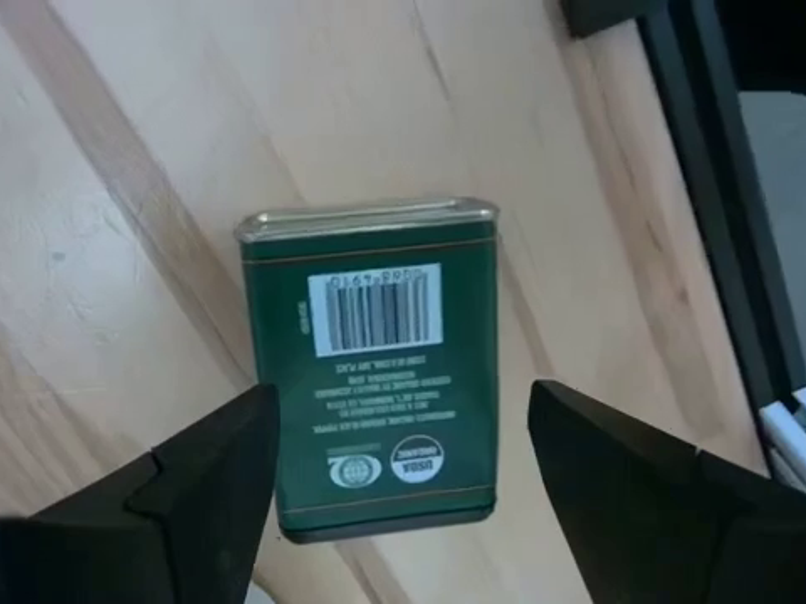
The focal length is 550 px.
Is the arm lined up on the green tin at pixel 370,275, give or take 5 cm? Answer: Yep.
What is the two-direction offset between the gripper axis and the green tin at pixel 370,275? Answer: Left 9 mm, then up 22 mm.
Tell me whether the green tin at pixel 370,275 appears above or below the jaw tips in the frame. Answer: Above.
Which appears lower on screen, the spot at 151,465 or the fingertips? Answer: The spot at 151,465.
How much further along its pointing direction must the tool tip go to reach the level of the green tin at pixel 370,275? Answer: About 16 mm.
